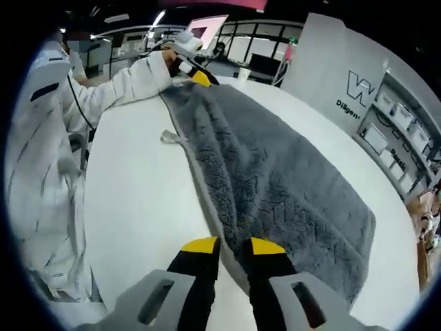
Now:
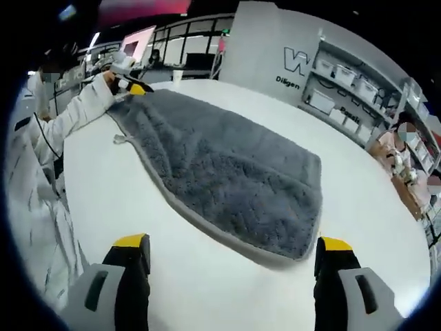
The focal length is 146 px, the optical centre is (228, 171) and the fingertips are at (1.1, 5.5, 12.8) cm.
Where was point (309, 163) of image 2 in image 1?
[367, 224]
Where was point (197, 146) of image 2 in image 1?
[268, 181]
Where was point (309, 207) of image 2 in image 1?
[356, 282]
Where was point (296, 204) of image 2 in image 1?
[348, 277]
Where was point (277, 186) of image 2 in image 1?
[339, 255]
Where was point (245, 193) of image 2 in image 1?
[309, 261]
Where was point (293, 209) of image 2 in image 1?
[344, 282]
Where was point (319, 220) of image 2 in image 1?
[357, 296]
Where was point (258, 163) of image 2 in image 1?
[329, 224]
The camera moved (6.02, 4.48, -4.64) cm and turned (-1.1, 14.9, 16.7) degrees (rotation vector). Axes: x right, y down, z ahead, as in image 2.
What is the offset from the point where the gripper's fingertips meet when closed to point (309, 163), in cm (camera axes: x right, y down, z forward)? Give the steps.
Match in image 1: (367, 224)
Lens distortion: too large to triangulate
Estimated depth: about 30.1 cm
Right of the camera: about 18.7 cm
Down from the camera: about -2.0 cm
From the fingertips = (right, down, depth) - fingertips = (18.7, -2.0, 30.1) - (1.1, 5.5, 12.8) = (17.6, -7.5, 17.3) cm
Between the fingers? no
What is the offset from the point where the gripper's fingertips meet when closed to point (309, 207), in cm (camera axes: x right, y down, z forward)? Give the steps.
Match in image 1: (356, 282)
Lens distortion: too large to triangulate
Estimated depth: about 19.0 cm
Right of the camera: about 12.1 cm
Down from the camera: about 5.3 cm
From the fingertips = (right, down, depth) - fingertips = (12.1, 5.3, 19.0) - (1.1, 5.5, 12.8) = (11.0, -0.2, 6.2) cm
Between the fingers? no
